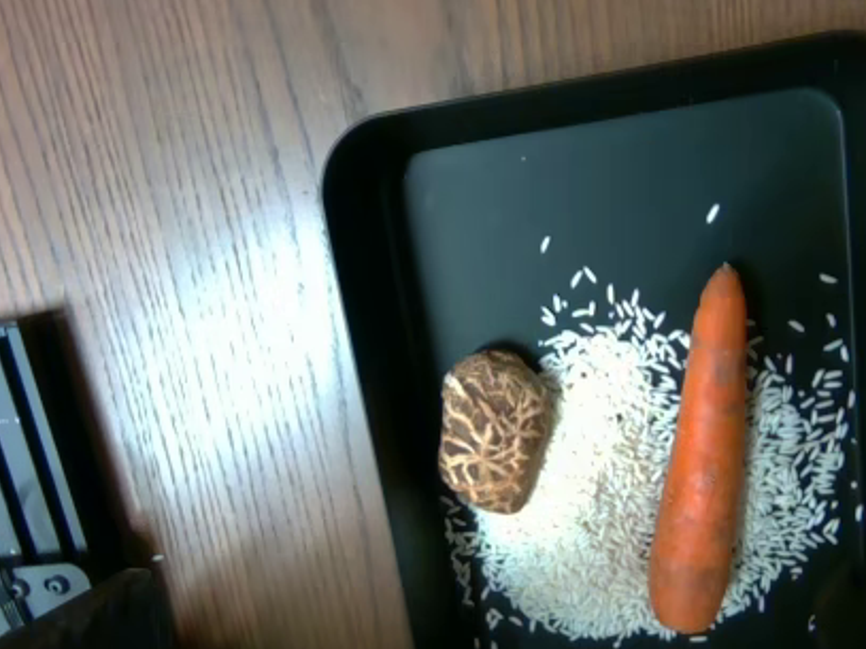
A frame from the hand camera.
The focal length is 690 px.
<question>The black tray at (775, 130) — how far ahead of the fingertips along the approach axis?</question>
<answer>7.0 inches</answer>
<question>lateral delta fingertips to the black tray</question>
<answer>Right 3.8 inches</answer>
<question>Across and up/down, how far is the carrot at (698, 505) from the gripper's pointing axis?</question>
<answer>Right 2.9 inches, down 3.3 inches</answer>
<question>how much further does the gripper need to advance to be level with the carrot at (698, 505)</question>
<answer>5.1 inches</answer>
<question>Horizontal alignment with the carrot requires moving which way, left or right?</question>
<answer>Right</answer>
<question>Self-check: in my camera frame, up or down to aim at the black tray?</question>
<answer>Up</answer>
